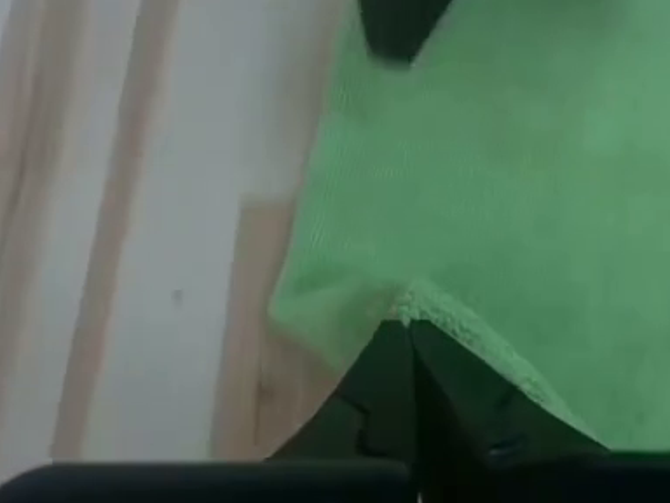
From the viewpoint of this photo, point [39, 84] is 184 millimeters away.
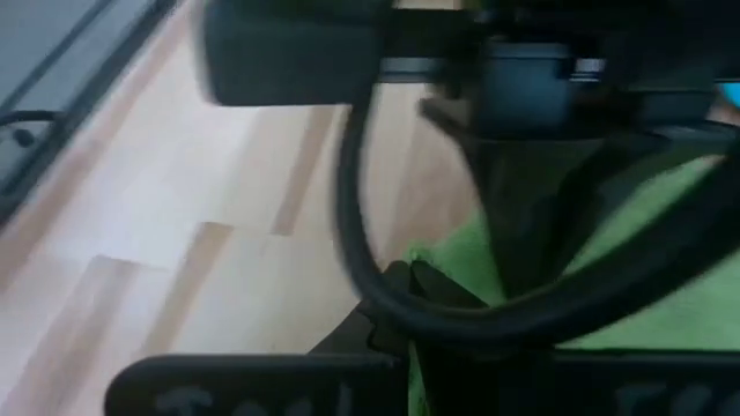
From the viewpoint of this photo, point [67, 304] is 155 millimeters away.
